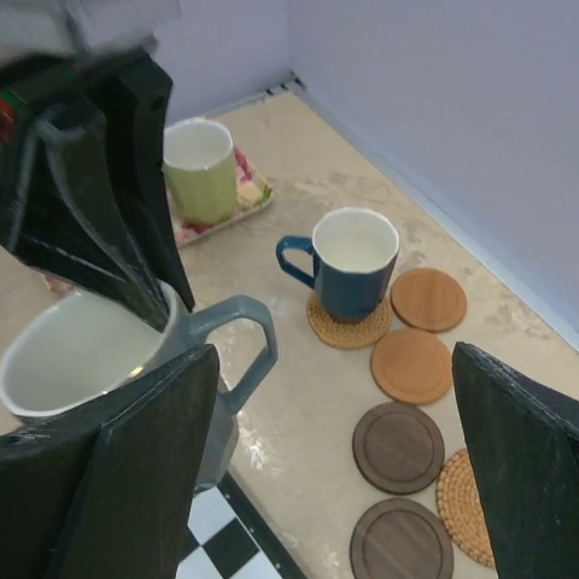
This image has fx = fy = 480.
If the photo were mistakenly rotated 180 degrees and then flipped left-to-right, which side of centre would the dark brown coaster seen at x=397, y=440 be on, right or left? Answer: right
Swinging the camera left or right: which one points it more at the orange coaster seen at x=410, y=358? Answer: right
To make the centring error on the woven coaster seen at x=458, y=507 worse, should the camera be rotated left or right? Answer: left
